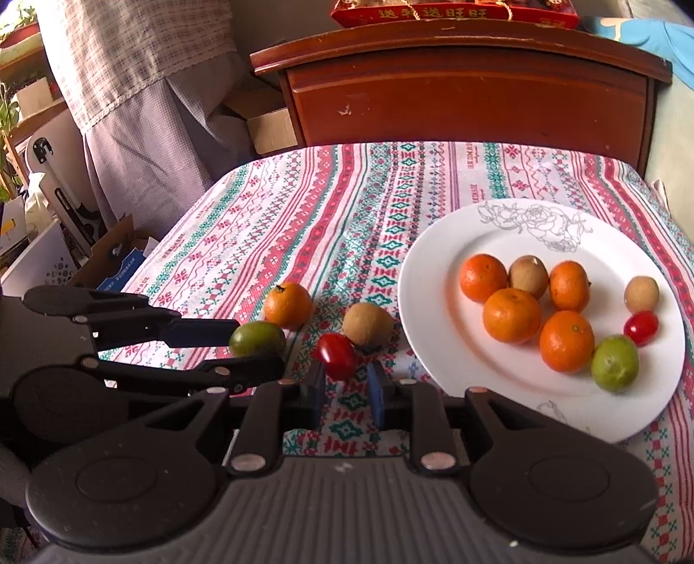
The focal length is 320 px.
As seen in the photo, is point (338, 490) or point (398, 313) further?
point (398, 313)

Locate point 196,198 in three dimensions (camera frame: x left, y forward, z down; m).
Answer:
(0.277, 0.543, -0.176)

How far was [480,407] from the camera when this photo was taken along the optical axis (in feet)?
0.253

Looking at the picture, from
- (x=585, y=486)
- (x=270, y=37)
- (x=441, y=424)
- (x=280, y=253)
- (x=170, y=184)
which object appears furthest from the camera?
(x=270, y=37)

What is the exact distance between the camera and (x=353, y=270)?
0.242 meters

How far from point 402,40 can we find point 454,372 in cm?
31.3

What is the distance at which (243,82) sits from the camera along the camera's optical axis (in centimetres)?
55.5

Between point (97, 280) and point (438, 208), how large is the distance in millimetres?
597

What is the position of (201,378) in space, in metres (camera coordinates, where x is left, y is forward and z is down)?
(0.065, 0.134, 0.039)

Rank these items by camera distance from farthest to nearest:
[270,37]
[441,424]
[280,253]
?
1. [270,37]
2. [280,253]
3. [441,424]

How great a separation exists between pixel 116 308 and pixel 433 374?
7.35 inches

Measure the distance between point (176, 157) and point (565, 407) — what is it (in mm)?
621

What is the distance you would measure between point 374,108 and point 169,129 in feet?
1.203

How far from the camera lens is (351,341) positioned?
7.20 inches

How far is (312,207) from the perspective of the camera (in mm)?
330

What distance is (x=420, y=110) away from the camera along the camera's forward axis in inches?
12.50

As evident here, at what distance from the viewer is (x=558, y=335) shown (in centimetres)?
13.9

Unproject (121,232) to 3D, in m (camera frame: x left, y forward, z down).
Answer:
(0.435, 0.515, -0.118)

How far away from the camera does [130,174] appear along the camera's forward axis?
0.492 m

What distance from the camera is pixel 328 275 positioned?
0.808ft

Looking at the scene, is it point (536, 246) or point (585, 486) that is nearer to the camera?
point (585, 486)

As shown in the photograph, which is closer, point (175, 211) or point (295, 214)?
point (295, 214)

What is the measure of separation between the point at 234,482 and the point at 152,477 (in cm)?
1.6
